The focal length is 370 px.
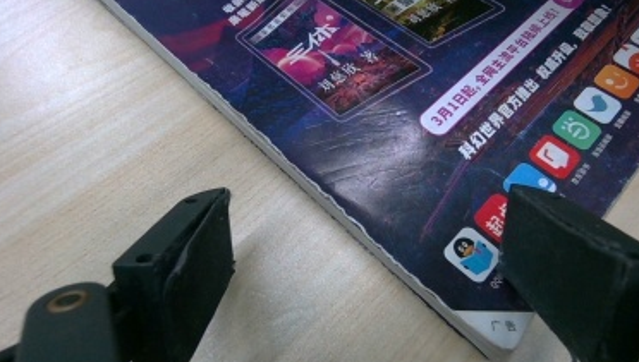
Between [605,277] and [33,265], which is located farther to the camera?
[33,265]

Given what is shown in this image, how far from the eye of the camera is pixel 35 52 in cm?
15.4

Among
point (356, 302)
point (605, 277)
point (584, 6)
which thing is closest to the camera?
point (605, 277)

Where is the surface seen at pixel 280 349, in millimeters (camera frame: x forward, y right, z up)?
(99, -10, -45)

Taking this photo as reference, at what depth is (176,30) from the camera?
14.5 cm

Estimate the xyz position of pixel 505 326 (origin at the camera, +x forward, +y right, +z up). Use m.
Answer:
(0.088, 0.045, -0.036)

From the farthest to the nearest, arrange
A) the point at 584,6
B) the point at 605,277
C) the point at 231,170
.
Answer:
the point at 584,6, the point at 231,170, the point at 605,277

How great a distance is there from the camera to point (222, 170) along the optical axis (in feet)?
0.410

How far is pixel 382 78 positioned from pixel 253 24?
5.6cm

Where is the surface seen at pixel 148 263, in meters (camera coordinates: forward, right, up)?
(0.061, -0.028, -0.013)

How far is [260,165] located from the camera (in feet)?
0.411

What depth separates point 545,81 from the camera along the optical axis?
0.419 ft

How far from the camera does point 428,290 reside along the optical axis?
0.311ft

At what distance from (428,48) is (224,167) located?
0.086 meters

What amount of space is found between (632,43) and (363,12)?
0.103 metres

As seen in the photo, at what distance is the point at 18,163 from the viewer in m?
0.130

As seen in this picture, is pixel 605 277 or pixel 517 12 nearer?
pixel 605 277

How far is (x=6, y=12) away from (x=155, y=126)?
0.098 m

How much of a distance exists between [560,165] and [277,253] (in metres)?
0.091

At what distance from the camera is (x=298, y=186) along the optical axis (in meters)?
0.122

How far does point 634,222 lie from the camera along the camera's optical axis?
0.362 ft

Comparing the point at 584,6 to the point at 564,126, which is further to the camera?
the point at 584,6

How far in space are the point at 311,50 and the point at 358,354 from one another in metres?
0.104
